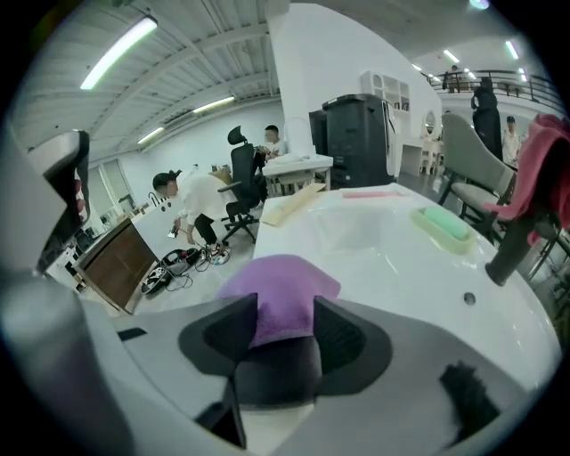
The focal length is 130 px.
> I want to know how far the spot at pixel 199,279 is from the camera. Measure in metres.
1.13 metres
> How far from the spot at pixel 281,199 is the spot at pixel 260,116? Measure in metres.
4.60 metres
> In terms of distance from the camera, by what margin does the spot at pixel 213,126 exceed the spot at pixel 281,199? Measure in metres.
2.97 metres
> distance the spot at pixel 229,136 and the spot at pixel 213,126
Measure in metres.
3.51 metres
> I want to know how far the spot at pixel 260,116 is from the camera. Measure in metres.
3.33 metres
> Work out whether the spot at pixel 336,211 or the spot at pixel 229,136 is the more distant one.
The spot at pixel 229,136
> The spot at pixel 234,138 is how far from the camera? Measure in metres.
1.21 metres
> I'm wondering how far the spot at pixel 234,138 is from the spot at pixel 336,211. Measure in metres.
1.48 metres
